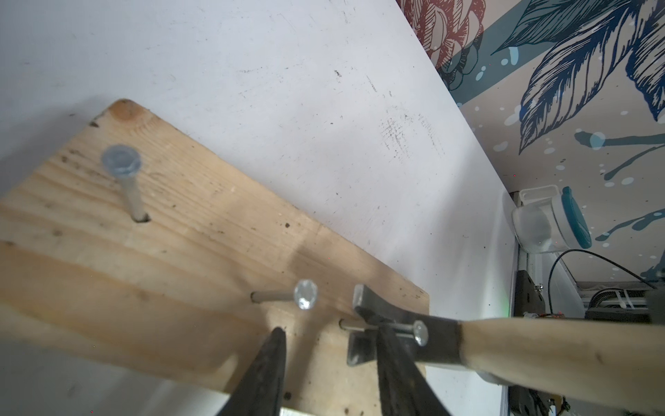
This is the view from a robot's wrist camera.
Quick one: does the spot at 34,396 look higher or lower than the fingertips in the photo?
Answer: In the photo, the spot at 34,396 appears lower than the fingertips.
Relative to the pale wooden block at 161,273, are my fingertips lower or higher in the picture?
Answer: The fingertips are lower in the picture.
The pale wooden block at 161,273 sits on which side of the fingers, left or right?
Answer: In the photo, the pale wooden block at 161,273 is found to the left of the gripper.
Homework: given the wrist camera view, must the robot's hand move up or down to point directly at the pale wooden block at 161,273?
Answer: In the camera picture, the jaws need to travel toward the pale wooden block at 161,273 by going up.
